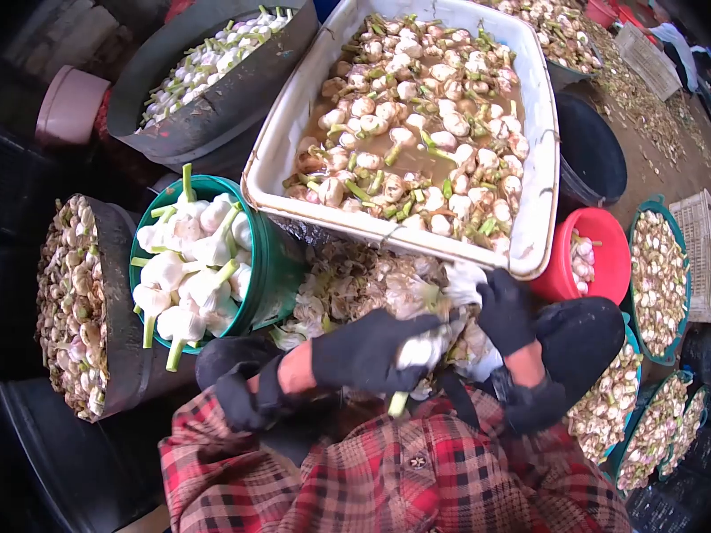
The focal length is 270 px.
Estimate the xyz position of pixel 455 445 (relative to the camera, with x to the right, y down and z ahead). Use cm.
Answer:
(9.7, 17.2, 20.9)

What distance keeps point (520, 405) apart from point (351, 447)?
0.214 m

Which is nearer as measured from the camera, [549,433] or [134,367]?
[549,433]

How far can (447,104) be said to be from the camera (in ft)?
1.543

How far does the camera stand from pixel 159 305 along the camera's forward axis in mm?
372

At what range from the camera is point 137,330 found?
1.305ft

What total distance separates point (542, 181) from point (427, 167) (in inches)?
8.40

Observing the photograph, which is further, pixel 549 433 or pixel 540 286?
pixel 540 286

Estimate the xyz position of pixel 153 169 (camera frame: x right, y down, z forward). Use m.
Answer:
(-0.893, -0.437, 0.914)

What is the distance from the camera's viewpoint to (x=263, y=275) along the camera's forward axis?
1.294ft

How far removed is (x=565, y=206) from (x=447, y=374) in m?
0.475

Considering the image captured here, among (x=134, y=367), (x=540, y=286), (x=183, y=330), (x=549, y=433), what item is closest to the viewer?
(x=549, y=433)

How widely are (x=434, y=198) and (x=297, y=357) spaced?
337 mm

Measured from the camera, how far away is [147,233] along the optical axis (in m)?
0.393

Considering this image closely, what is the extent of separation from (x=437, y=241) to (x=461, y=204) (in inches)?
5.42

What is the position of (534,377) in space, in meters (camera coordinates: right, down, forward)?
(0.223, 0.136, 0.265)

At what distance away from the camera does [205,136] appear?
0.420 m

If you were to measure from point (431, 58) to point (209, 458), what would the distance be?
82.7 cm

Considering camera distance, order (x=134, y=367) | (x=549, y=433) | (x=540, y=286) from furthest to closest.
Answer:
(x=540, y=286), (x=134, y=367), (x=549, y=433)

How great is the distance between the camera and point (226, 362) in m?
0.305

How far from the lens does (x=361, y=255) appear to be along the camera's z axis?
611mm

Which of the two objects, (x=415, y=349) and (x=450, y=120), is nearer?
(x=415, y=349)

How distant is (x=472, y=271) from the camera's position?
34.3 cm
